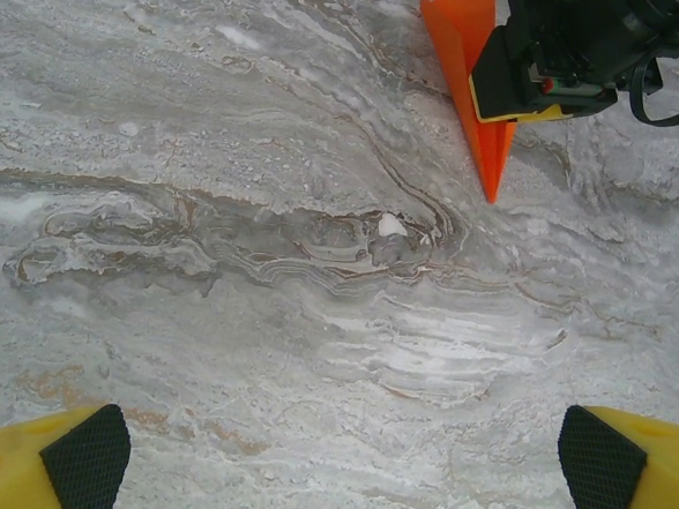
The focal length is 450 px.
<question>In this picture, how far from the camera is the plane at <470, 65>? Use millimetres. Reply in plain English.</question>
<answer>Somewhere near 343 mm.</answer>
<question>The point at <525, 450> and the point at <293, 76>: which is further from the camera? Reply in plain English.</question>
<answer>My answer is the point at <293, 76>.</answer>
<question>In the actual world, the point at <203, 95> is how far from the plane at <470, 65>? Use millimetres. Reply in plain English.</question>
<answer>Straight line: 198 mm.</answer>
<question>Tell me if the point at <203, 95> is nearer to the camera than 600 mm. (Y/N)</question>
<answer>Y</answer>
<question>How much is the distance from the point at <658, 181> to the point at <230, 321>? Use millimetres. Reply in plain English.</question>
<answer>roughly 437 mm</answer>
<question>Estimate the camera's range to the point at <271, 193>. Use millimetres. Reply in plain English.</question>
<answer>296 mm.</answer>
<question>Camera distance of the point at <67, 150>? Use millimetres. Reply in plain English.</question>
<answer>It's 262 mm away.</answer>
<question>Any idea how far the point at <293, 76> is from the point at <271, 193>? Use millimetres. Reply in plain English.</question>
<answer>Roughly 103 mm in a straight line.</answer>
